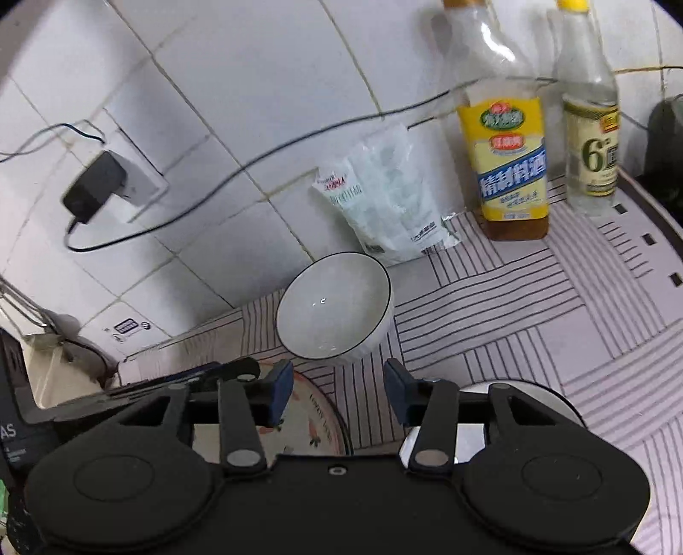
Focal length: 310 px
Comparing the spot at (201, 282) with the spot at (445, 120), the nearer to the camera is the spot at (445, 120).
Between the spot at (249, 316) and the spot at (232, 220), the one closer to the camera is the spot at (232, 220).
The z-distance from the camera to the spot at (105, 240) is 34.4 cm.
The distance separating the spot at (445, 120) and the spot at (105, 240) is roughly 44.2 cm.
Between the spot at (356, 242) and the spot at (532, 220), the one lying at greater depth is the spot at (356, 242).
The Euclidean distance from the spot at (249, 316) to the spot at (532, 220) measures 36.3 cm.
